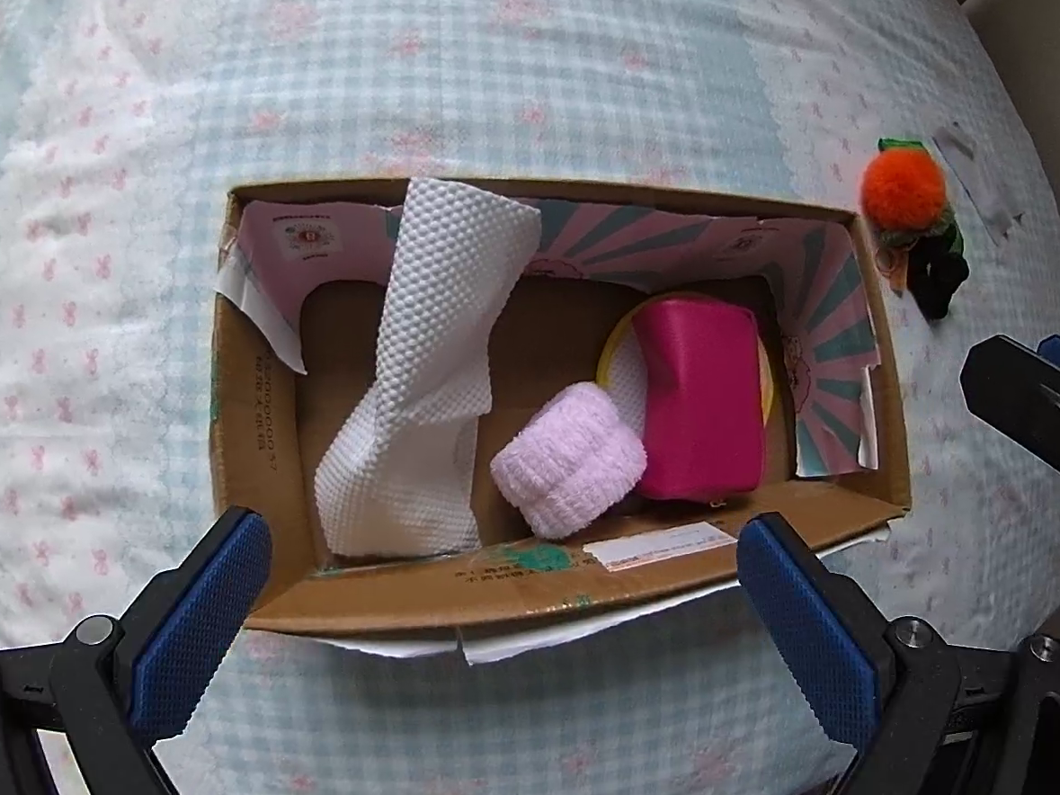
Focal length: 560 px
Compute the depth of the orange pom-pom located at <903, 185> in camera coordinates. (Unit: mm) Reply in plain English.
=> From the viewpoint of this photo, the orange pom-pom located at <903, 185> is 336 mm away.
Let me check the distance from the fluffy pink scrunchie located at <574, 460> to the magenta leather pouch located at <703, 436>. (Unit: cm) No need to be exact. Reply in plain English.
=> The straight-line distance between the fluffy pink scrunchie located at <574, 460> and the magenta leather pouch located at <703, 436> is 7 cm.
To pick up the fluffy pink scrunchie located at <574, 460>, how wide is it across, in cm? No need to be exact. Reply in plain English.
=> Measured across, the fluffy pink scrunchie located at <574, 460> comes to 6 cm.
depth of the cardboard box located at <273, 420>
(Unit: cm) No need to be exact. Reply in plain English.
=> Relative to the camera, the cardboard box located at <273, 420> sits at a depth of 24 cm.
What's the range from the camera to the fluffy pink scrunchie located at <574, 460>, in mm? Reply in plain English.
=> The fluffy pink scrunchie located at <574, 460> has a depth from the camera of 243 mm.
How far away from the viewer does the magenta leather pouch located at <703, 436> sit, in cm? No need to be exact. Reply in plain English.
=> The camera sees the magenta leather pouch located at <703, 436> at a depth of 26 cm.
